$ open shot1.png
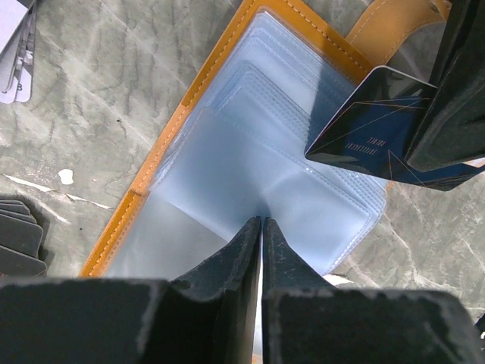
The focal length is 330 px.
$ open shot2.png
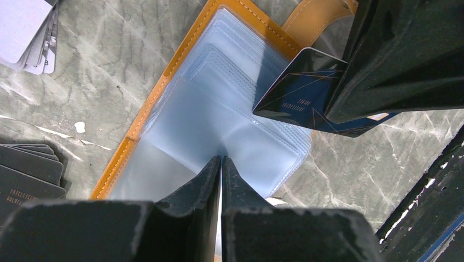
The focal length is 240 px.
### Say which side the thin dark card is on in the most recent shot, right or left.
left

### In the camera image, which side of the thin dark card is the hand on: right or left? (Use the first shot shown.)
right

